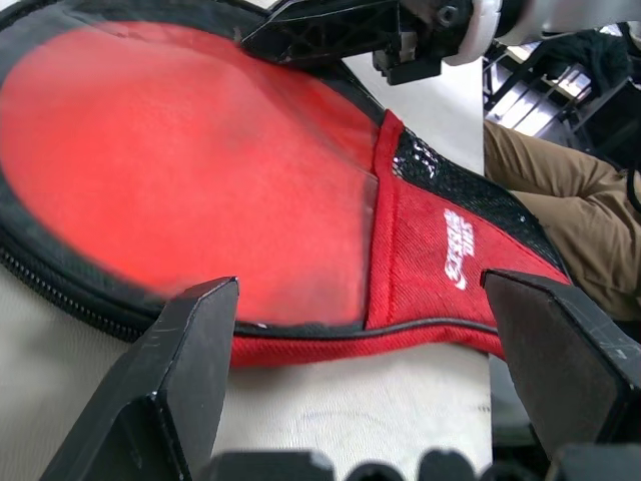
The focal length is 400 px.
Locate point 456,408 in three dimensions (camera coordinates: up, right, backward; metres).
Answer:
(-0.067, 0.055, -0.160)

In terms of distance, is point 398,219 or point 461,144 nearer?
point 398,219

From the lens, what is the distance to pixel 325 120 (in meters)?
0.193

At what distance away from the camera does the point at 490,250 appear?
189 millimetres

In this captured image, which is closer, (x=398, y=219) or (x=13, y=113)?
(x=13, y=113)

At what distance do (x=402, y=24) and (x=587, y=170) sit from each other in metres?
0.934

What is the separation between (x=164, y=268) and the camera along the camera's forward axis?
121mm

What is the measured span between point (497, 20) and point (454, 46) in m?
0.022

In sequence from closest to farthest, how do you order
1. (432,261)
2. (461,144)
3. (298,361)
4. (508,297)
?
(508,297) < (298,361) < (432,261) < (461,144)

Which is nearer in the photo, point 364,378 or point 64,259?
point 64,259

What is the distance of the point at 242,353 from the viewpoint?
11.8 cm

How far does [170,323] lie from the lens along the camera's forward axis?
0.073 meters

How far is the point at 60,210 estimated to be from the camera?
11.3cm

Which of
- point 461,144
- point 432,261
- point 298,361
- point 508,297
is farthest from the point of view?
point 461,144

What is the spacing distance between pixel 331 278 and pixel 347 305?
0.038 feet

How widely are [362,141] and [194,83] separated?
0.084 meters

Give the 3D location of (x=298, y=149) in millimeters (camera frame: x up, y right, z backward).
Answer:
(42, -10, -174)

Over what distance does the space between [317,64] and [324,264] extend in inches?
4.54

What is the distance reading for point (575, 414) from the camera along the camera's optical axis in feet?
0.226

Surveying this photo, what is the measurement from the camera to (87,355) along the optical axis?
0.351ft

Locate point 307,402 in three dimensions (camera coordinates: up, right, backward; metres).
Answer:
(-0.054, -0.005, -0.134)

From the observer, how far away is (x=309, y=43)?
0.188 metres

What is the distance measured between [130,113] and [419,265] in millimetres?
125
